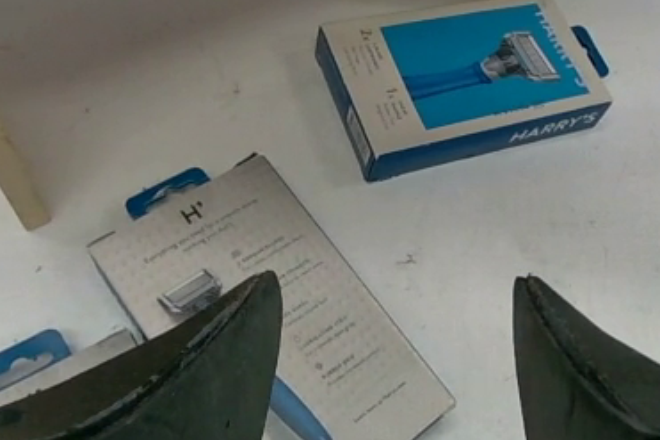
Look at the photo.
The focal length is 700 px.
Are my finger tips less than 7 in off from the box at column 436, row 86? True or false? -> false
